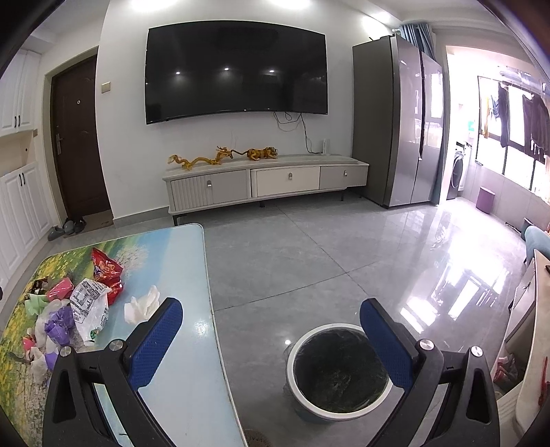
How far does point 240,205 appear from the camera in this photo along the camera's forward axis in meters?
1.837

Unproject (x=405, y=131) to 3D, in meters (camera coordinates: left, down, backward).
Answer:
(-1.171, -0.952, -1.404)

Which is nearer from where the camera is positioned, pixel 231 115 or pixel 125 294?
pixel 125 294

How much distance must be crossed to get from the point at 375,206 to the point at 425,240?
65.0cm

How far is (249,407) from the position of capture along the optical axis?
49.4 centimetres

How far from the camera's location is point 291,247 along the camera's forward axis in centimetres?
126.7

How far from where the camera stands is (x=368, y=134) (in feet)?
5.705

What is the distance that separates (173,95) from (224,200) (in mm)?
939

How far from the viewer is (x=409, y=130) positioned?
1.420 meters

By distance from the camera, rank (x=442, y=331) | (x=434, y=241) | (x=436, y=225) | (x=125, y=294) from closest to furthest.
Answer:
(x=125, y=294) < (x=442, y=331) < (x=434, y=241) < (x=436, y=225)

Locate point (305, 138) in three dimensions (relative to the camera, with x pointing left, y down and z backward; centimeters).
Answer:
(-31.1, -94.7, -179.8)

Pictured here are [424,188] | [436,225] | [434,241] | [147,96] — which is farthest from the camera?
[424,188]

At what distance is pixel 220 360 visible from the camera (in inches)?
8.55

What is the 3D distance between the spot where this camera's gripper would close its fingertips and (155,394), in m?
0.199

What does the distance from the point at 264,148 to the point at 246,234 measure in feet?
2.695

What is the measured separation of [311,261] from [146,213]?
143.1cm

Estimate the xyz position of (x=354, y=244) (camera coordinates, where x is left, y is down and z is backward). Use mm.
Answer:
(-529, 33, -1288)

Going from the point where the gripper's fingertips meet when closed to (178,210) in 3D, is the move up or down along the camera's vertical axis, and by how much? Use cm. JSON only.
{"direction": "up", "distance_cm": 24.6}

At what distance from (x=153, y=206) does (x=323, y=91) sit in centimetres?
183.8

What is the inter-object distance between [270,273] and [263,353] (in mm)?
448

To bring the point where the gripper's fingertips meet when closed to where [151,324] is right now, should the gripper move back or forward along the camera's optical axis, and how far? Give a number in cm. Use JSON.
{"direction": "back", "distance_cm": 4.8}

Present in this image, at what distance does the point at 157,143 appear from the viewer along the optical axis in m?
1.368

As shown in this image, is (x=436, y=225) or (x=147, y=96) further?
(x=436, y=225)

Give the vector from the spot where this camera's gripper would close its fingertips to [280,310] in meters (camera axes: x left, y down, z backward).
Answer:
(-0.035, 0.261, -0.726)

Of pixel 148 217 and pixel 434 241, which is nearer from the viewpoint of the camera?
pixel 434 241

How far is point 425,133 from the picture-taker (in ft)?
4.886

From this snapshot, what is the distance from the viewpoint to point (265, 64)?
127.9cm
